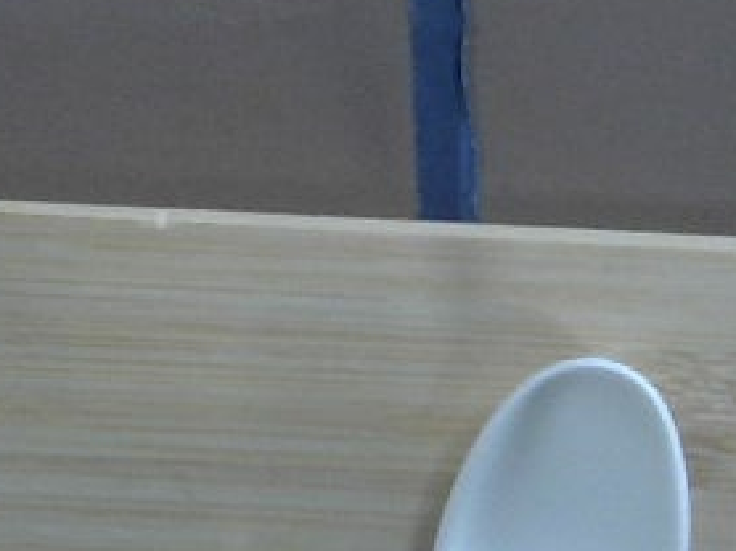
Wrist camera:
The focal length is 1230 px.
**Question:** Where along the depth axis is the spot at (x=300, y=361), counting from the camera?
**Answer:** 17.2 cm.

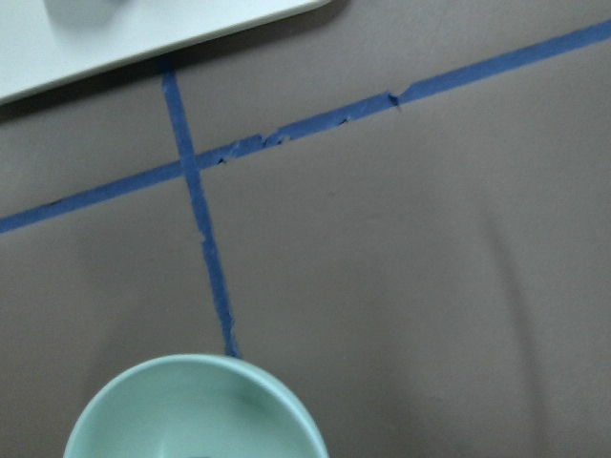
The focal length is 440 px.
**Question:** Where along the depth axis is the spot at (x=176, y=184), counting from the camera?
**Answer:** 27.3 cm.

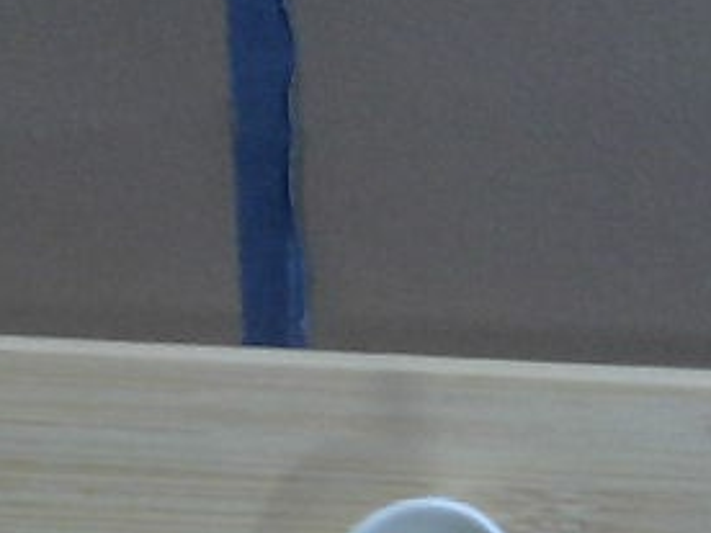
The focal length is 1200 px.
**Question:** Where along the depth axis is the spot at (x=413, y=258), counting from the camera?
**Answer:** 17.1 cm.

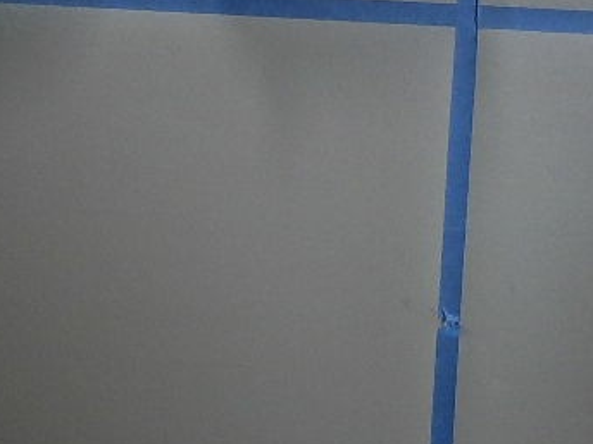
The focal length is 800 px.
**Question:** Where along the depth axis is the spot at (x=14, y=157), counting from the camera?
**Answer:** 34.6 cm.

